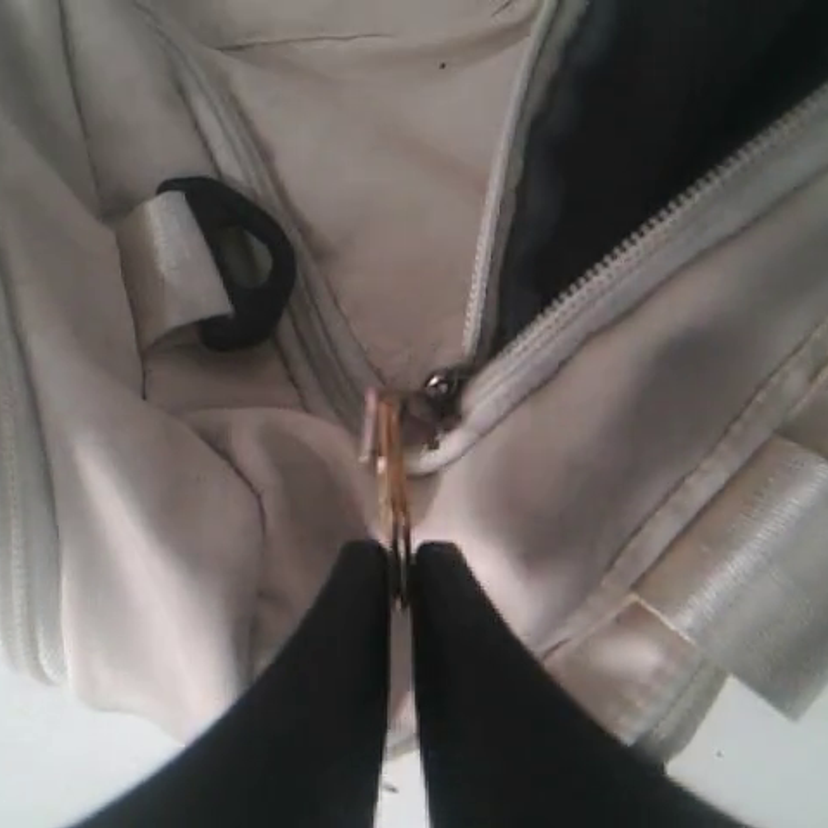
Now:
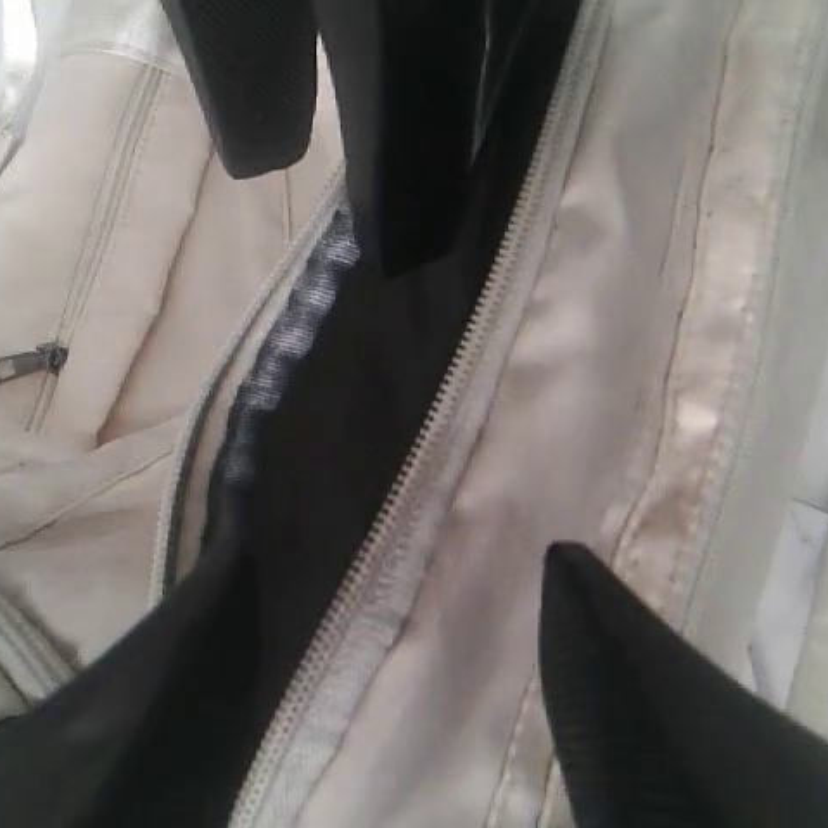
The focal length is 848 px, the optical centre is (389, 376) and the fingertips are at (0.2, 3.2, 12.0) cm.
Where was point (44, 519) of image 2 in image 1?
[240, 40]
